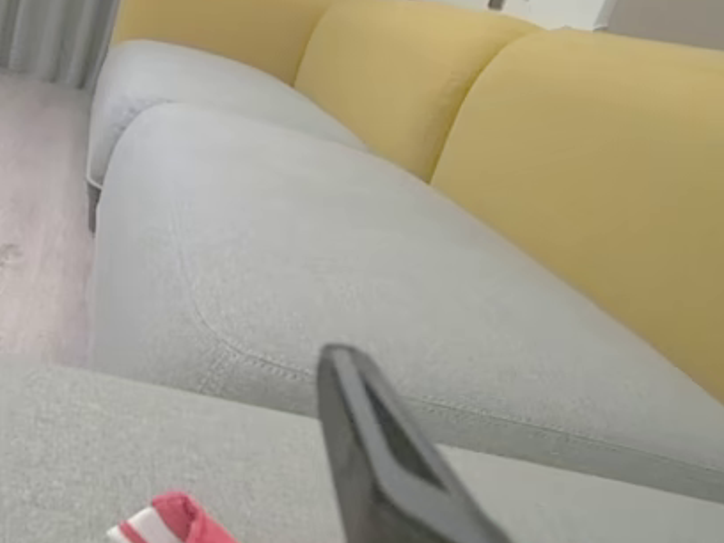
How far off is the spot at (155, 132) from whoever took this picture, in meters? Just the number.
1.337

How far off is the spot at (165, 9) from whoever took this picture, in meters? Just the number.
2.751

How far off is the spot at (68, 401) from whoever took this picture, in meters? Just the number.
0.383

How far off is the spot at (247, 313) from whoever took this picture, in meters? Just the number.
0.679

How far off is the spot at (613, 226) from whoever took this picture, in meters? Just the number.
1.235

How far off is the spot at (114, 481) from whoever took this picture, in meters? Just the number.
0.327

